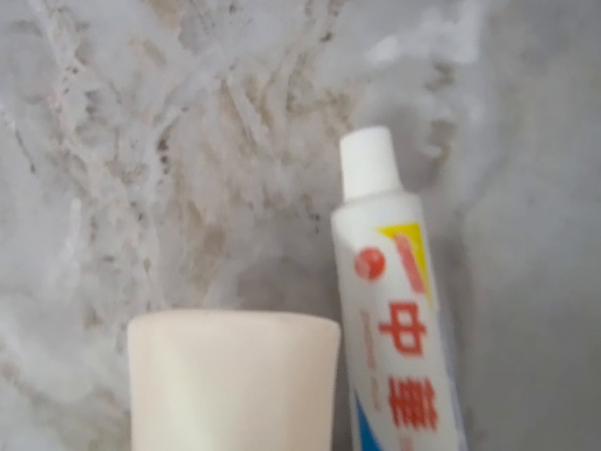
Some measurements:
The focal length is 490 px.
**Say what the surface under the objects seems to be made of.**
It seems to be made of marble or a marble-patterned stone.

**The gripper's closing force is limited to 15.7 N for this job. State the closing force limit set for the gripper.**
The closing force limit is 15.7 N.

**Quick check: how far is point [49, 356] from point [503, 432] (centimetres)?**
About 11 cm

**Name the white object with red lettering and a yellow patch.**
A tube of toothpaste

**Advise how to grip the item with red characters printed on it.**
Grip it gently around the middle of its body so the contents aren't squeezed out.

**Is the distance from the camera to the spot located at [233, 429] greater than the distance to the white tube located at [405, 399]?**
No

